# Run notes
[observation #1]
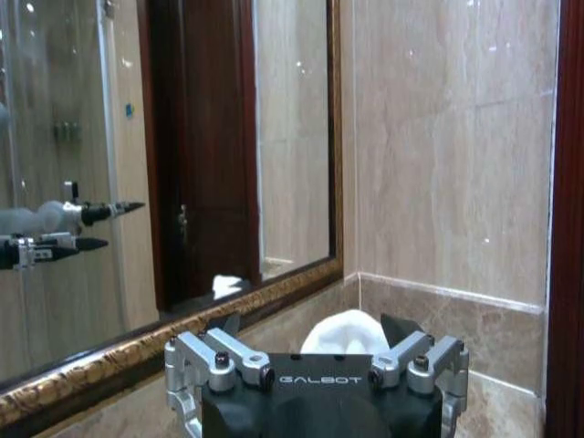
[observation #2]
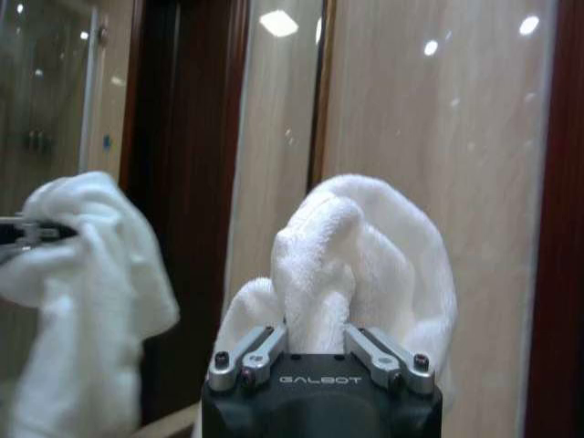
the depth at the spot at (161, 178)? 131.1 cm
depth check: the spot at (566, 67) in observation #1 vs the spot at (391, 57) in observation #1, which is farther the spot at (391, 57) in observation #1
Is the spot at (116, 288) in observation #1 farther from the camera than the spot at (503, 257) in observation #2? yes
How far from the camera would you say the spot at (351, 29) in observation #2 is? 74.6 cm
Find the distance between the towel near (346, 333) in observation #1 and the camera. 42.1 cm
